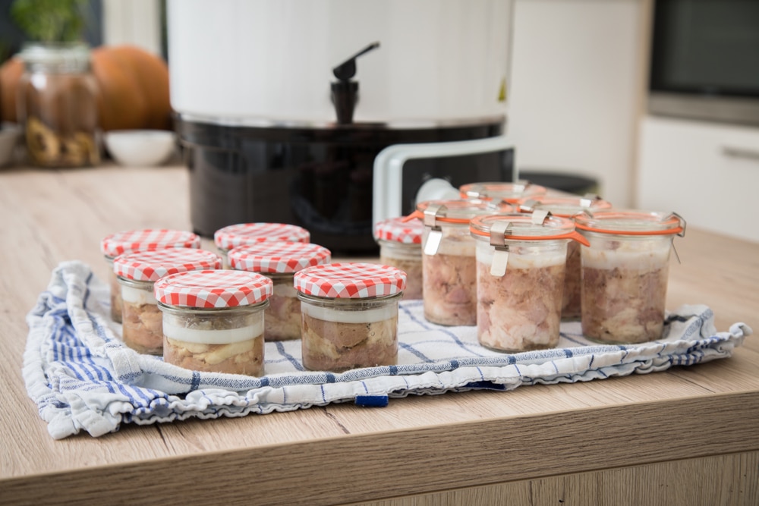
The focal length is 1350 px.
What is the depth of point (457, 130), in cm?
139.7
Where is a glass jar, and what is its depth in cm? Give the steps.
Location: (520, 278)
Opposite edges: (514, 351), (526, 215)
Span in pixels = √((526 - 514)² + (351 - 215)²) = 137 px
Actual span ≈ 10.7 cm
Distance = focal length × actual span / span in pixels = 1350 × 10.7 / 137 = 105.4 cm
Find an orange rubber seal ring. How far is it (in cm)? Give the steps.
Location: (539, 237)
Opposite edges: (469, 230), (589, 242)
Span in pixels = √((589 - 469)² + (242 - 230)²) = 121 px
Actual span ≈ 9.4 cm
Distance = focal length × actual span / span in pixels = 1350 × 9.4 / 121 = 104.9 cm
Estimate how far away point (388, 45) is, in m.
1.32
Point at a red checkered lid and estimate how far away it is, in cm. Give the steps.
Location: (213, 289)
Opposite edges: (152, 289), (272, 287)
Span in pixels = √((272 - 152)² + (289 - 287)²) = 120 px
Actual span ≈ 8.7 cm
Distance = focal length × actual span / span in pixels = 1350 × 8.7 / 120 = 97.9 cm
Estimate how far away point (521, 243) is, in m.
1.04
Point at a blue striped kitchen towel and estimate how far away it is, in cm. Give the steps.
Location: (426, 363)
Opposite edges: (23, 373), (751, 331)
Span in pixels = √((751 - 23)² + (373 - 331)²) = 729 px
Actual span ≈ 55.2 cm
Distance = focal length × actual span / span in pixels = 1350 × 55.2 / 729 = 102.2 cm
